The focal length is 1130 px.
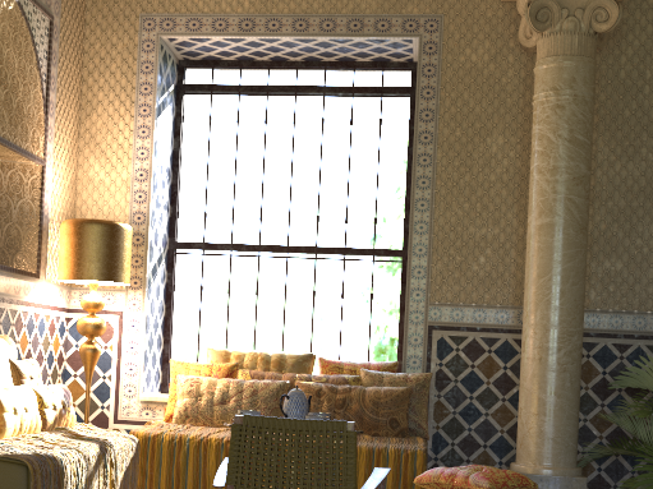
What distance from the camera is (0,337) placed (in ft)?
32.3

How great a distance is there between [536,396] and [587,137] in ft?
8.30

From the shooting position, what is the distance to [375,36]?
12319 millimetres

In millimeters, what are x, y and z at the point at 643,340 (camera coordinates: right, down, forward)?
(3214, 987, 11731)

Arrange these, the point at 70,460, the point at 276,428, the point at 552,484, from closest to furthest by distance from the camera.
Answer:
the point at 276,428 → the point at 70,460 → the point at 552,484

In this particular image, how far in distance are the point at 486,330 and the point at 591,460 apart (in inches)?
68.0

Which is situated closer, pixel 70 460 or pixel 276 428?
pixel 276 428

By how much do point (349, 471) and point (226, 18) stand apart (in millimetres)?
7927

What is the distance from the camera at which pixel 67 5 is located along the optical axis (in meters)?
12.0

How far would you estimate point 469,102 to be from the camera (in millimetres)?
12158

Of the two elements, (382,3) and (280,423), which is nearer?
(280,423)

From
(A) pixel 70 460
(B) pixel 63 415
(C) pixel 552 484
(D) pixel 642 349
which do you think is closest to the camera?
(A) pixel 70 460

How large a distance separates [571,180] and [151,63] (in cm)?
469

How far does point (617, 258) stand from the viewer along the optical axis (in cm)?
1184

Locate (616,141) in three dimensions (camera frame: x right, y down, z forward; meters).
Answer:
(2.95, -1.04, 11.97)

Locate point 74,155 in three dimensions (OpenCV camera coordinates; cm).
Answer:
(-276, -98, 1238)

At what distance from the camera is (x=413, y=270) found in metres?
12.0

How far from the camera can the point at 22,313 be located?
35.6ft

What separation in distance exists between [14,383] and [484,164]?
17.8 feet

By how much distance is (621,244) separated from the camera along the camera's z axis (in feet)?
38.9

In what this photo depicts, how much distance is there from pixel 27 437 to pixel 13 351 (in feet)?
4.94

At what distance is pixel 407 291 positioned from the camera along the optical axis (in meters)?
12.0

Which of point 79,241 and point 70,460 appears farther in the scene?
point 79,241
